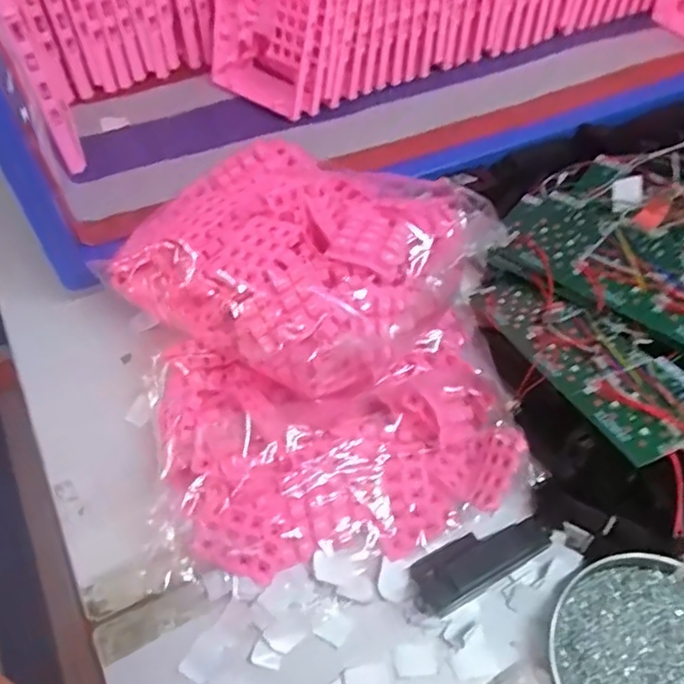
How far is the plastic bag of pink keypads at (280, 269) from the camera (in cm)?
46.5
